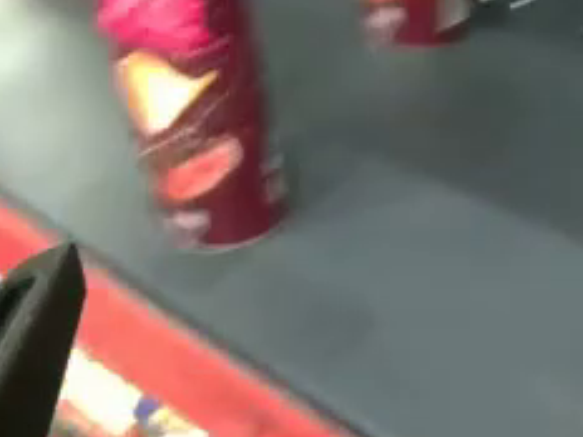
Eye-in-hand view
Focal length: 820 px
Pixel (x=202, y=317) sits 36.4 cm from the camera.
Along the optical axis, pixel (x=471, y=280) lies beyond pixel (x=13, y=362) by 25.6 cm.
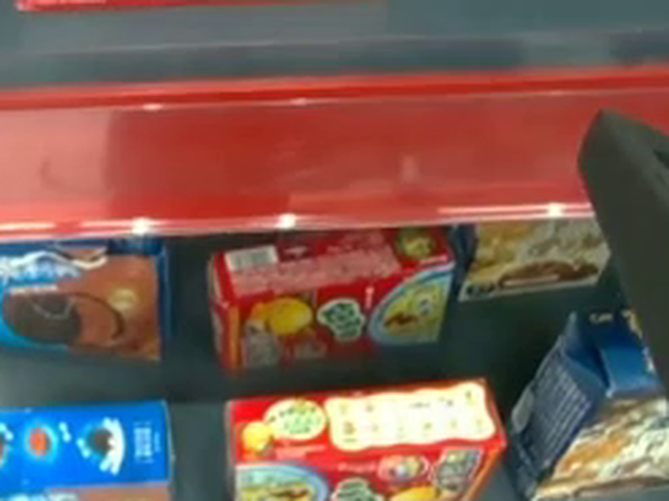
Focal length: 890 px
Pixel (x=429, y=277) sits 55.3 cm from the camera.
Along the optical axis, pixel (x=526, y=253) lies beyond pixel (x=570, y=334) by 13.2 cm.
